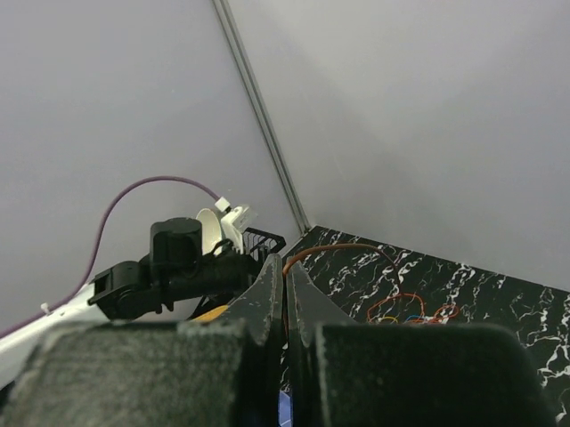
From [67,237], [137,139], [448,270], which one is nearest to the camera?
[67,237]

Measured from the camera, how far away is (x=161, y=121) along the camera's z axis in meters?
0.842

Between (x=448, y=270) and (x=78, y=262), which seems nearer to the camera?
(x=78, y=262)

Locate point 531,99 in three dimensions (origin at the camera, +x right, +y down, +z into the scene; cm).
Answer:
(39.3, -19.2, 55.9)

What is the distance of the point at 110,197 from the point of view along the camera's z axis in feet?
2.615

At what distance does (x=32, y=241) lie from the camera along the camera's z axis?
2.330 ft

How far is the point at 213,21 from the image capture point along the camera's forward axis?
88.0 centimetres

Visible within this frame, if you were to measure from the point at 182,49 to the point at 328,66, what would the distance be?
14.18 inches

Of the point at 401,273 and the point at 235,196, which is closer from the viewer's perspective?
the point at 401,273

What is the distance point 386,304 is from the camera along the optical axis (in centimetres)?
84.6

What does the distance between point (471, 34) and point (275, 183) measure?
0.689 meters

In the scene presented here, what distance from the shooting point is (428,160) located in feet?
2.477

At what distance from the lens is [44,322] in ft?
1.441

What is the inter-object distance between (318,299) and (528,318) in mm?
796

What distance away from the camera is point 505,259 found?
2.554 ft

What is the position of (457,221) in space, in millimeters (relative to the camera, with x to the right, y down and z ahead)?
(391, 9, 804)

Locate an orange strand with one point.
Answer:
(333,246)

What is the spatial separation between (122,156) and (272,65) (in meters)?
0.430
